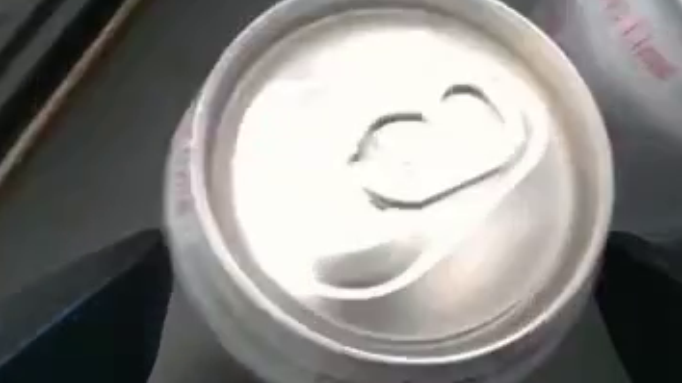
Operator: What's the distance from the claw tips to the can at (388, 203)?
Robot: 2.4cm
